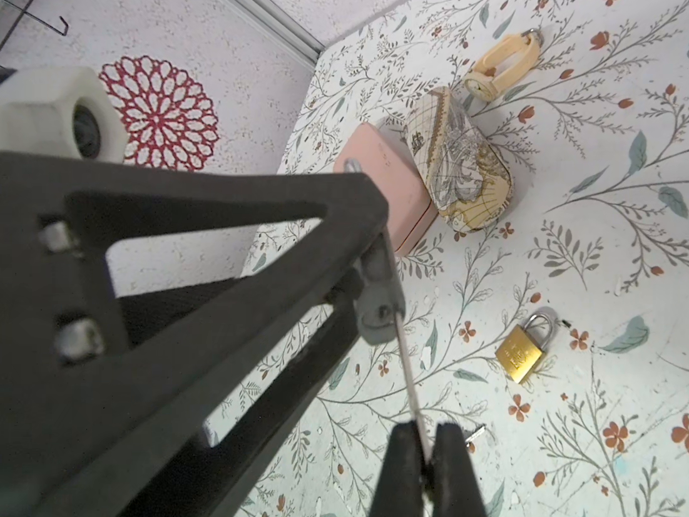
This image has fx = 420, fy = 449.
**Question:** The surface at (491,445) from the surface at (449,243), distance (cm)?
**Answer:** 14.5 cm

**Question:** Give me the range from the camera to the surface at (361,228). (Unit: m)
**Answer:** 0.101 m

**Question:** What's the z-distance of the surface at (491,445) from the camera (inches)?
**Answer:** 10.3 in

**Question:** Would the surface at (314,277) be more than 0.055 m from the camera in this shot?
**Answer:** yep

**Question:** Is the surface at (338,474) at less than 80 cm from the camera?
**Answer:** yep

